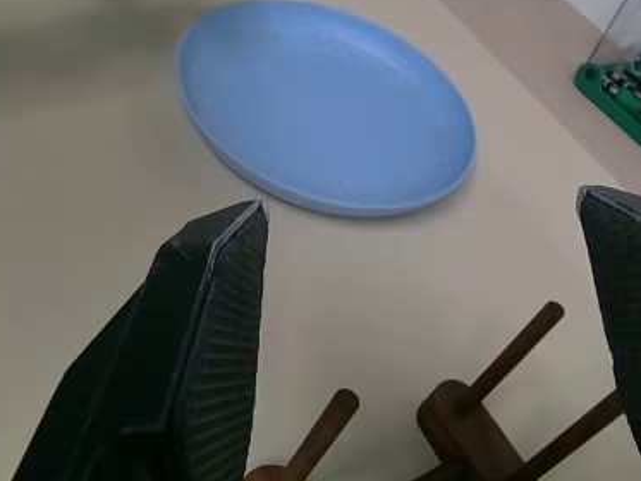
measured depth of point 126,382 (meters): 0.066
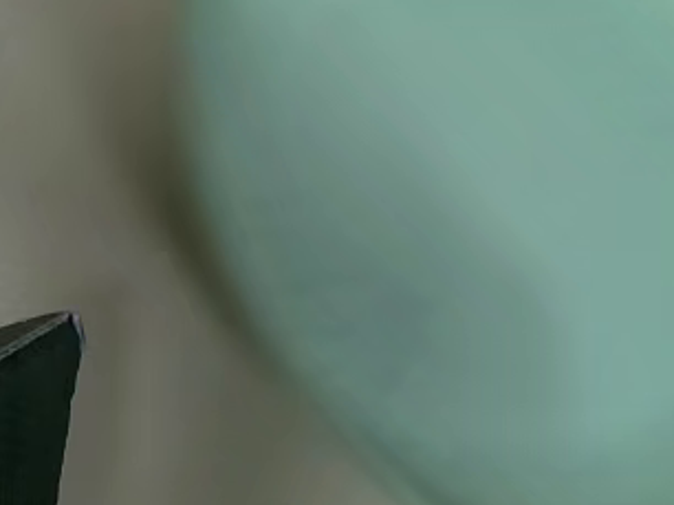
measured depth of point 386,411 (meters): 0.148
